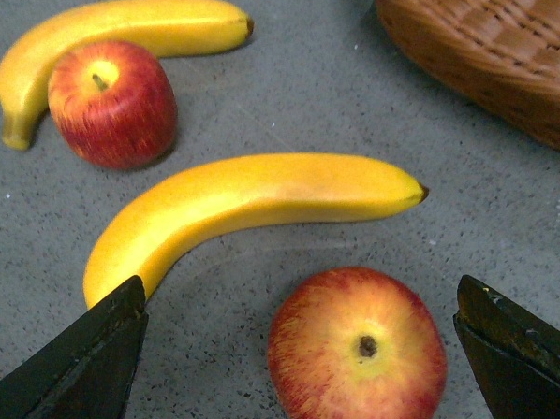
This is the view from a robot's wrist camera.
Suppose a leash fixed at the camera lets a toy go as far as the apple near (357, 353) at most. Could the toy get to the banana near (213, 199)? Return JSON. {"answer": "no"}
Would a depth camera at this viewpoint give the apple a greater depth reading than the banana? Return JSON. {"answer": "no"}
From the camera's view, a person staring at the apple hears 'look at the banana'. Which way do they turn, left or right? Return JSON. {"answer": "left"}
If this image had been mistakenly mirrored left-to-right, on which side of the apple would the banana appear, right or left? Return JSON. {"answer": "right"}
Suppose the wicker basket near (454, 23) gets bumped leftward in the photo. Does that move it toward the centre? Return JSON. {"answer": "yes"}
